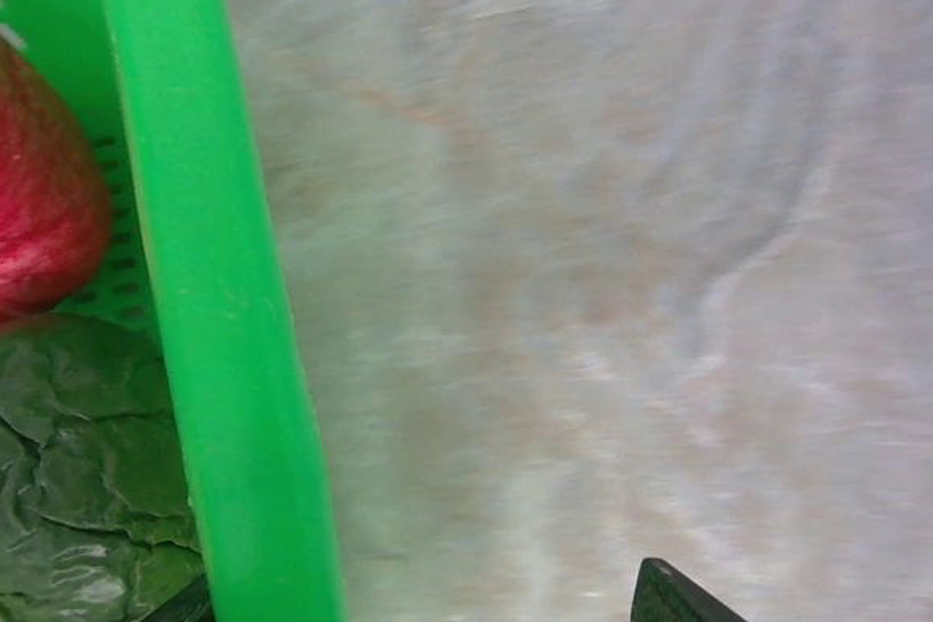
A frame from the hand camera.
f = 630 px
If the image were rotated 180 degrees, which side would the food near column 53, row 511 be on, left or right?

right

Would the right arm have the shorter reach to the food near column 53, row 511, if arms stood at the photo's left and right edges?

no

